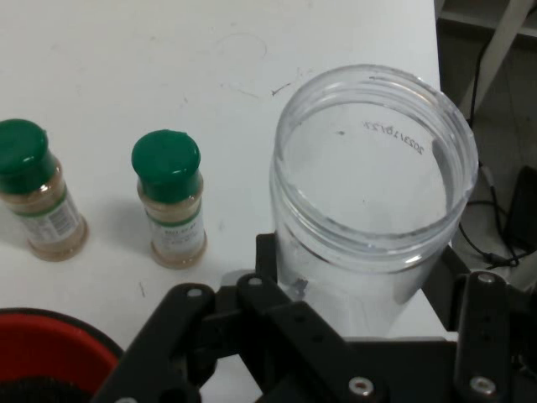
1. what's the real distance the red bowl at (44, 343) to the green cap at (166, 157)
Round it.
5 inches.
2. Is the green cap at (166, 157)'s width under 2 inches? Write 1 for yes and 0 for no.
1
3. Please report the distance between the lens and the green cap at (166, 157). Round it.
11 inches.
